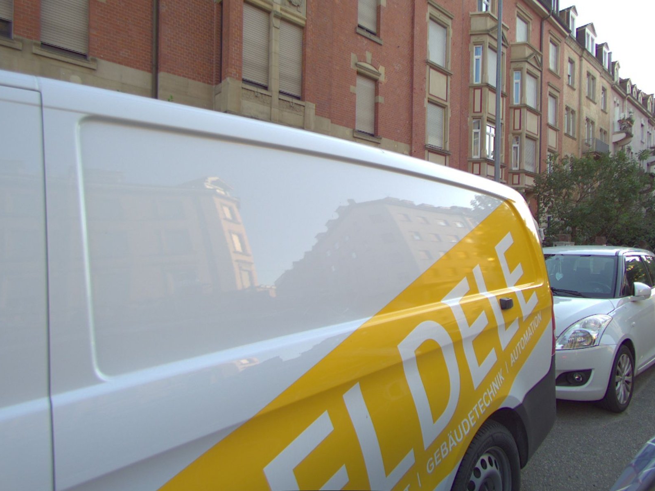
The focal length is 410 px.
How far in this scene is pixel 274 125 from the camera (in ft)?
4.39

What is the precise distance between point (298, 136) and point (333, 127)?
232 mm

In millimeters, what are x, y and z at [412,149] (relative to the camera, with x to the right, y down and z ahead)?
(365, -397, 1739)

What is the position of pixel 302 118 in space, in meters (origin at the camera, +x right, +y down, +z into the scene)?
(-0.08, -0.40, 1.34)

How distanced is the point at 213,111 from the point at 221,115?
5 cm

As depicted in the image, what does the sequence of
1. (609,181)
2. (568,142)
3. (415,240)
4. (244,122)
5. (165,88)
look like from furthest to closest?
(568,142), (609,181), (415,240), (244,122), (165,88)

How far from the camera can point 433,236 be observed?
171 centimetres

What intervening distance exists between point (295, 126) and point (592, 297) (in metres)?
3.82

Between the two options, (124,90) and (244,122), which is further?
(244,122)

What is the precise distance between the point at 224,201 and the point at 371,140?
715 millimetres

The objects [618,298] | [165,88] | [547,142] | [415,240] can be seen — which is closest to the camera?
[165,88]

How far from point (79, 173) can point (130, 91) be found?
0.24 metres

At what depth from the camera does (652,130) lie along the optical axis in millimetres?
43810

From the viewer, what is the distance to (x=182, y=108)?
1.19m

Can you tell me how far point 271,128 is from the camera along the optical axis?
1503mm

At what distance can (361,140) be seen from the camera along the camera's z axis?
162 centimetres

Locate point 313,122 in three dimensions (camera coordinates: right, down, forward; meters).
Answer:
(-0.05, -0.40, 1.37)

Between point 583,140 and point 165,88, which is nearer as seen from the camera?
point 165,88

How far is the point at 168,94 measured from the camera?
109 centimetres

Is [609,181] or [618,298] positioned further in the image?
[609,181]

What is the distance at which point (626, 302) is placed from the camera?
416 centimetres

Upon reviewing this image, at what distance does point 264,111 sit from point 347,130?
355 millimetres

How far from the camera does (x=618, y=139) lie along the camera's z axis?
35209mm
